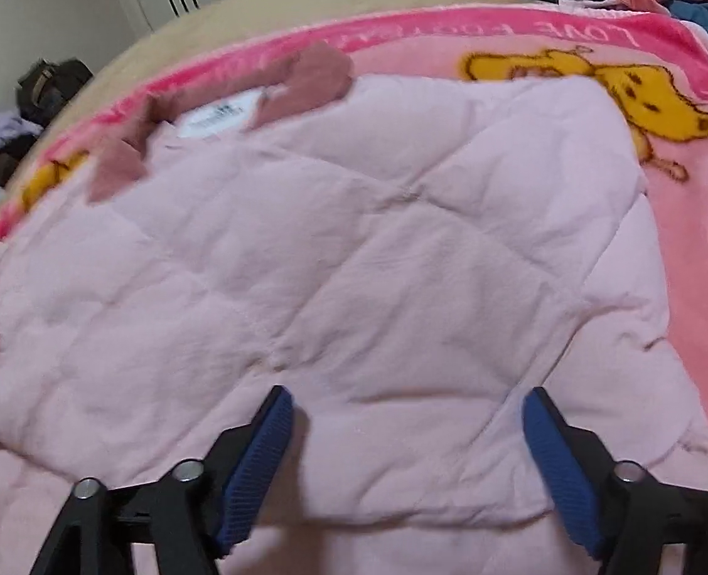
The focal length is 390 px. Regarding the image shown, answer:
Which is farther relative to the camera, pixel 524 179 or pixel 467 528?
pixel 524 179

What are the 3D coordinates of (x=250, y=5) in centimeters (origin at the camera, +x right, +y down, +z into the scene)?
(-30.1, -73.0, 78.5)

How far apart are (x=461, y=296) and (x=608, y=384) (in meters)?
0.053

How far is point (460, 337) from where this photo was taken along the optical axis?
109mm

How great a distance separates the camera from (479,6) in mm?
387

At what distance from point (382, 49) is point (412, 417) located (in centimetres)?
36.3

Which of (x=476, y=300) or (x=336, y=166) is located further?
(x=336, y=166)

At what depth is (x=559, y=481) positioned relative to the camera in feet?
0.243

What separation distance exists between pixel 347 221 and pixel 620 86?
0.278m

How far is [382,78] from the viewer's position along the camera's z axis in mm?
255

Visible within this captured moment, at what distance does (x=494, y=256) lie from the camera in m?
0.118

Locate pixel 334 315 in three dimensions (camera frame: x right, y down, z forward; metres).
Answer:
(-0.006, 0.009, 0.124)

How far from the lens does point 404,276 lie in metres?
0.124

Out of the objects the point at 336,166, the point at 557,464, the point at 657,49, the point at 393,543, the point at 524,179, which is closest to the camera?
the point at 557,464

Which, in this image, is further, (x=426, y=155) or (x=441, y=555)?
(x=426, y=155)

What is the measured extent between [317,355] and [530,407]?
0.219 ft

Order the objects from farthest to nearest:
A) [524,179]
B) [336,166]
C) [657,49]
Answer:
[657,49] → [336,166] → [524,179]

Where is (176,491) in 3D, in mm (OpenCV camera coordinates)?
(-39, 42, 67)

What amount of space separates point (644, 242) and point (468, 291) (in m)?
0.071

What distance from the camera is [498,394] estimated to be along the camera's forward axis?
10.3cm

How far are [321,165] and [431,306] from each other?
8.1 cm

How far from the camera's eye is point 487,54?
0.969 feet

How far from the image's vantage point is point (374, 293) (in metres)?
0.124
